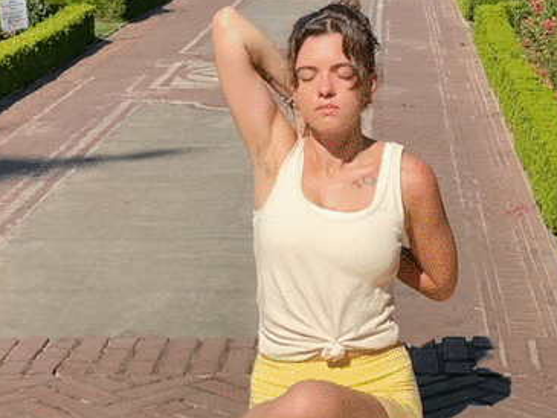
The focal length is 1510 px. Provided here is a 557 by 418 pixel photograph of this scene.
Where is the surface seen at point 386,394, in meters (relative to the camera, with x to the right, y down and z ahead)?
(0.28, 0.48, 3.89)

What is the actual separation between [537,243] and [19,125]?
5.90 meters

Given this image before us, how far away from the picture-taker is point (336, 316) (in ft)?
12.5

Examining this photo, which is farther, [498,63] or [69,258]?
[498,63]

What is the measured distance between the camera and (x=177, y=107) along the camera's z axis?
14442 millimetres

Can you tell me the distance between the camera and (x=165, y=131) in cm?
1321

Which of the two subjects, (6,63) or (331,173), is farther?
(6,63)

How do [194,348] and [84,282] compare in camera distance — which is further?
[84,282]

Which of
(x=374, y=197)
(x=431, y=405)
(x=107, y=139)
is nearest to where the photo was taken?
(x=374, y=197)

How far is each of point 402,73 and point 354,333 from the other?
42.5 ft

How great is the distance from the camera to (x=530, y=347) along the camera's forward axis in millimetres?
5477

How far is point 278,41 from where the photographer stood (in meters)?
18.4

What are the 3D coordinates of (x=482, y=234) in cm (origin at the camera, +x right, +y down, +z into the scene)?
(132, 16, 964)

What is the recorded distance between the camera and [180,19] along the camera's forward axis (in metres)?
21.7

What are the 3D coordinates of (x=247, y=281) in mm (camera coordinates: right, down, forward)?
(-169, 405, 8455)

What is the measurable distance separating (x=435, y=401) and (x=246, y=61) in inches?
59.1

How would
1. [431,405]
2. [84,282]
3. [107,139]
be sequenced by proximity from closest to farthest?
1. [431,405]
2. [84,282]
3. [107,139]

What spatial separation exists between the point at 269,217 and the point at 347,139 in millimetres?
281

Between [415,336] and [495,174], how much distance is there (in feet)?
14.2

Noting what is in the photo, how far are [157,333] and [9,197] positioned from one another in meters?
3.59

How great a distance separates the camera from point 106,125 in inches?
536

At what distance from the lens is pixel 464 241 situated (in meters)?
9.42

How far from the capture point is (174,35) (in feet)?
65.3
